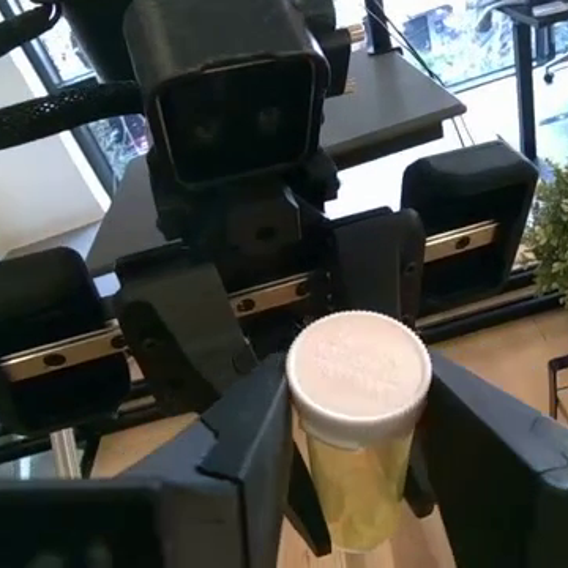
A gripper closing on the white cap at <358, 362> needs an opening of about 25 mm.
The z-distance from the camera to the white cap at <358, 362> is 91 mm.
